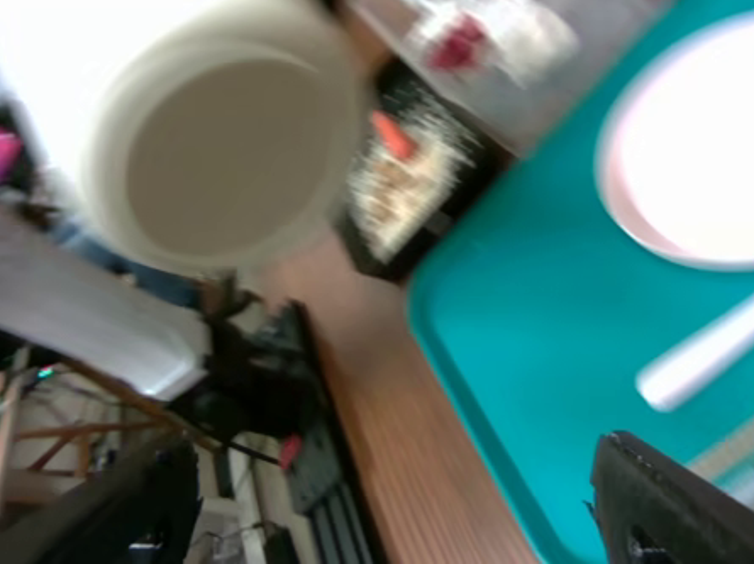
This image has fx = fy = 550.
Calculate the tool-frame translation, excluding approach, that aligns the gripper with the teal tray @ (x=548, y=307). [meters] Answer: 0.119 m to the right, then 0.146 m down
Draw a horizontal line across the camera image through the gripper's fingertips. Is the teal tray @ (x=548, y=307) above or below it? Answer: above
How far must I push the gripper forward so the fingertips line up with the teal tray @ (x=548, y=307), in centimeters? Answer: 30.9 cm
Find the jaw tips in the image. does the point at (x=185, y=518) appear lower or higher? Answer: lower
